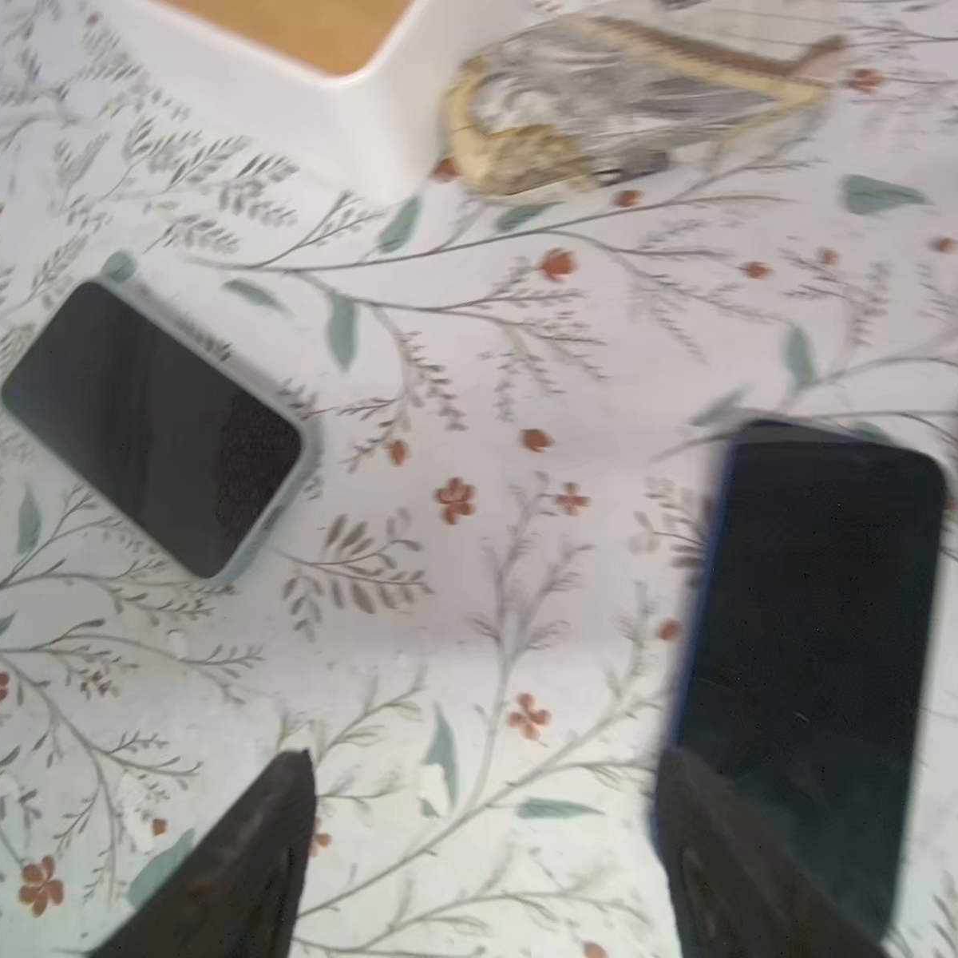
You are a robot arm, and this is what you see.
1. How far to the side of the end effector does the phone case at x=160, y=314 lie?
About 6.2 inches to the left, I think.
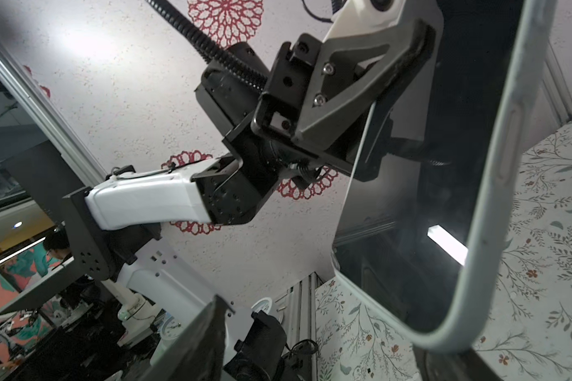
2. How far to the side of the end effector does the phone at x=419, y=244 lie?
About 1.2 inches to the right, I think.
